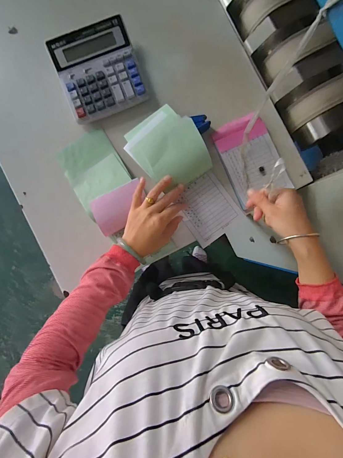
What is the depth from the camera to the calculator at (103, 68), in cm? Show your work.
Opposite edges: (82, 28), (114, 114)
True size across the view ≈ 18.3 cm
Size in the image = √((114 − 82)² + (114 − 28)²) = 92 px
Focal length ≈ 230 px
Depth = focal length × true size ÷ size in the image = 230 × 18.3 ÷ 92 = 45.8 cm
